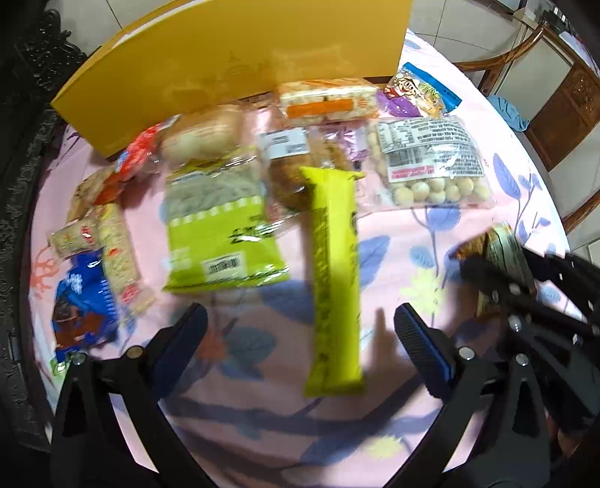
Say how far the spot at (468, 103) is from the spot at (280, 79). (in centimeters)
22.2cm
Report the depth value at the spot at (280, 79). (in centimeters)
16.5cm
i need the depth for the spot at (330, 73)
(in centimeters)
16.7cm
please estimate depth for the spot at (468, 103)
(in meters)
0.185m
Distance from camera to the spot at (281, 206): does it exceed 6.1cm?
yes
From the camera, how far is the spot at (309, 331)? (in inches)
5.3in
